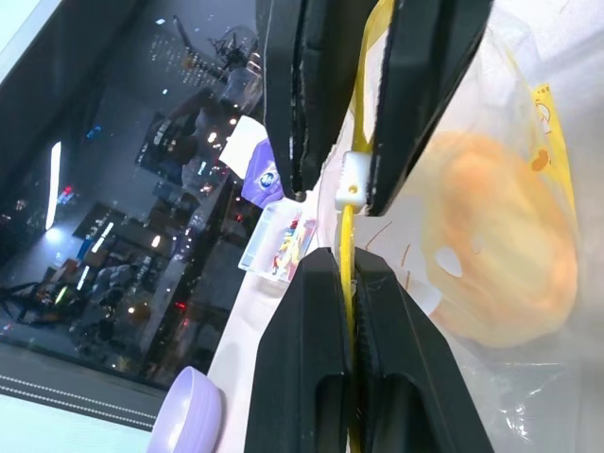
Query: Which would the camera see as farther away: the point at (283, 159) or the point at (288, 229)?
A. the point at (283, 159)
B. the point at (288, 229)
Result: B.
Query: Find the depth of the point at (233, 378).
A. 17.5 inches
B. 35.5 inches
Result: A.
Query: distance from camera to the point at (371, 301)?
A. 1.7 inches
B. 4.4 inches
C. 2.7 inches
Result: C.
Query: At what distance from the camera does the point at (537, 56) appear?
A. 20.2 inches
B. 9.9 inches
Result: B.
